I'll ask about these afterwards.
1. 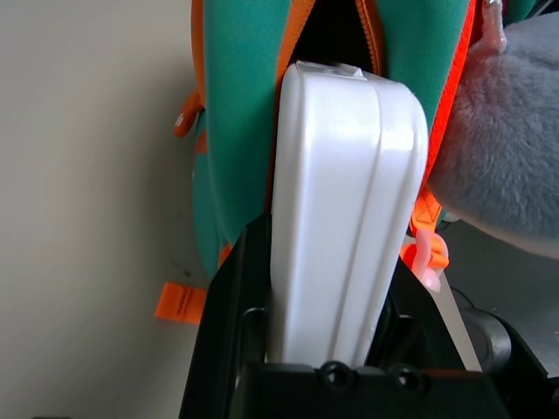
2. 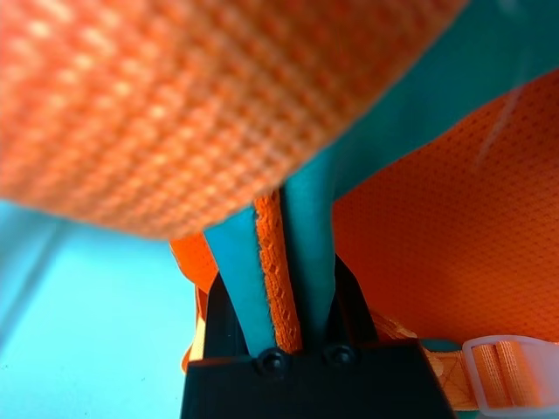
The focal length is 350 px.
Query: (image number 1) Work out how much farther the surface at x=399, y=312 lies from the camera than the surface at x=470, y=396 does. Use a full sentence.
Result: Subtracting the depth of the surface at x=470, y=396 from that of the surface at x=399, y=312 gives 26 mm.
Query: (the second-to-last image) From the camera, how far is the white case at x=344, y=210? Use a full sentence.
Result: Judging by eye, the white case at x=344, y=210 is 74 mm from the camera.
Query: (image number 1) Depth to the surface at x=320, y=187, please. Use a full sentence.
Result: The surface at x=320, y=187 is at a depth of 72 mm.
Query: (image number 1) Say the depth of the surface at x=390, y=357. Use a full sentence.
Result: The surface at x=390, y=357 is at a depth of 91 mm.
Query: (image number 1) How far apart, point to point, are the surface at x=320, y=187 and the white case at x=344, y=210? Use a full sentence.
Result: The distance separating the surface at x=320, y=187 and the white case at x=344, y=210 is roughly 8 mm.
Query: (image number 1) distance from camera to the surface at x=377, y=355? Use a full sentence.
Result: Along the camera's viewing axis, the surface at x=377, y=355 is 93 mm out.
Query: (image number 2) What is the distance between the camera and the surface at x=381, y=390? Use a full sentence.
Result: The surface at x=381, y=390 is at a depth of 66 mm.
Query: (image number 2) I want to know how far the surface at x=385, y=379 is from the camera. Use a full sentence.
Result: Along the camera's viewing axis, the surface at x=385, y=379 is 68 mm out.
